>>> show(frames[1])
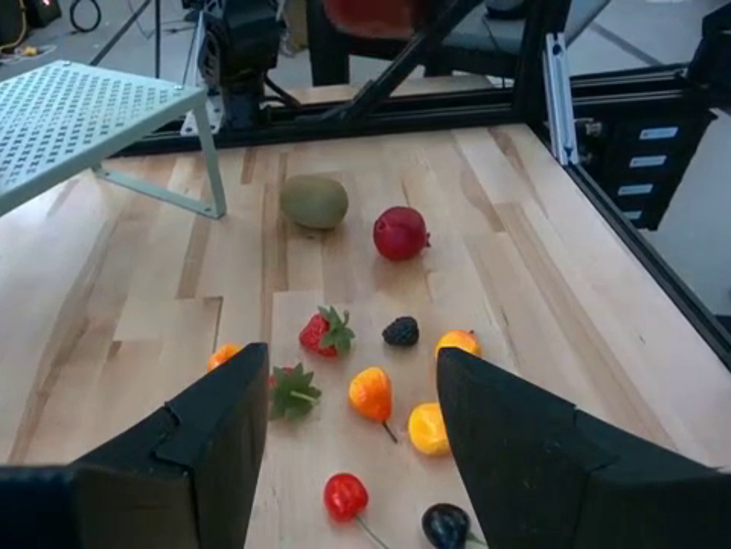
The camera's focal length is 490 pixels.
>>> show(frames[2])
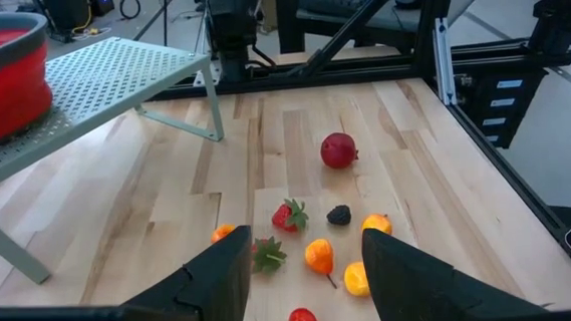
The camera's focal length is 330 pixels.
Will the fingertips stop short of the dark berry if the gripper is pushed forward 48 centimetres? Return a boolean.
False

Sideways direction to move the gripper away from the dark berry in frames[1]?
Left.

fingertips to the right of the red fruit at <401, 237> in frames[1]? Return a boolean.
False

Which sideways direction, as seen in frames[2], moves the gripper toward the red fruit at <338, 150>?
Right.

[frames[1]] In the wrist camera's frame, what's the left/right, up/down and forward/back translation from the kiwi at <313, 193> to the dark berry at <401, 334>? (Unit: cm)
Right 6.4 centimetres, down 12.2 centimetres, back 10.4 centimetres.

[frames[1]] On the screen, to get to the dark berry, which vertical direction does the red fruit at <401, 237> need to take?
Down.

